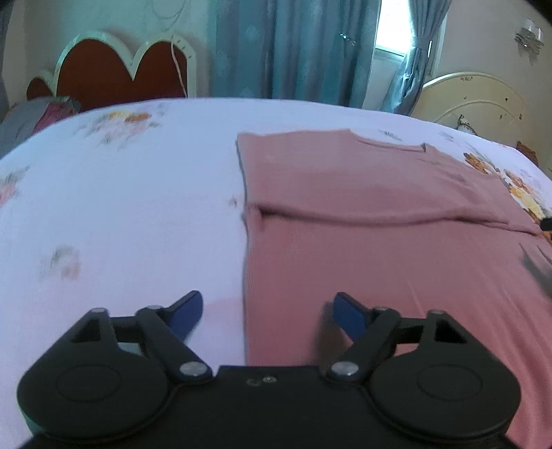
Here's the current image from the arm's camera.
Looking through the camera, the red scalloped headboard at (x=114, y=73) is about 108.8 cm away.
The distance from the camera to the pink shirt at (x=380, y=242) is 20.5 cm.
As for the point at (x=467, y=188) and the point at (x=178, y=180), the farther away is the point at (x=467, y=188).
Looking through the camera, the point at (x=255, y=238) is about 19.6 cm away.
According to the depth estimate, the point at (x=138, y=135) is 36.6 cm from the camera.
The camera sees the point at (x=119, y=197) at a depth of 23.2 cm.
